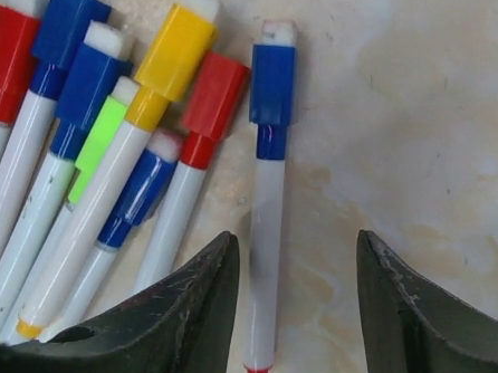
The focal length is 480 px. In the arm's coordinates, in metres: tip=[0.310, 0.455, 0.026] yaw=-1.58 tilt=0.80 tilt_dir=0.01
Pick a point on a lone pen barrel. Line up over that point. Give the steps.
Lone pen barrel: pixel (265, 229)
Going straight down, the gripper lands at: (298, 239)
Gap right in the image: about -0.010 m
Gap up in the image: about 0.004 m
Image right, in the arm's axes = (cos(yaw), sin(yaw)) = (cos(-1.58), sin(-1.58)) = (-0.009, -1.000)
Image up, in the arm's axes = (-sin(yaw), cos(yaw)) = (1.000, -0.009)
Move = gap right * image right + gap up * image up = -0.010 * (-0.009, -1.000) + 0.004 * (1.000, -0.009) = (0.004, 0.010) m
New position = tip + move = (0.310, 0.455) + (0.004, 0.010) = (0.314, 0.465) m
Distance to move = sqrt(0.004^2 + 0.010^2) = 0.011 m
Already lined up (within 0.02 m)? 0.011 < 0.02, so yes
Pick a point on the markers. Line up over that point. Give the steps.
Markers: pixel (16, 199)
Going straight down, the gripper lands at: (298, 239)
Gap right in the image: about -0.088 m
Gap up in the image: about 0.013 m
Image right, in the arm's axes = (cos(yaw), sin(yaw)) = (cos(-1.58), sin(-1.58)) = (-0.009, -1.000)
Image up, in the arm's axes = (-sin(yaw), cos(yaw)) = (1.000, -0.009)
Move = gap right * image right + gap up * image up = -0.088 * (-0.009, -1.000) + 0.013 * (1.000, -0.009) = (0.014, 0.088) m
New position = tip + move = (0.310, 0.455) + (0.014, 0.088) = (0.324, 0.543) m
Distance to move = sqrt(0.014^2 + 0.088^2) = 0.089 m
Already lined up (within 0.02 m)? 0.089 >= 0.02, so no
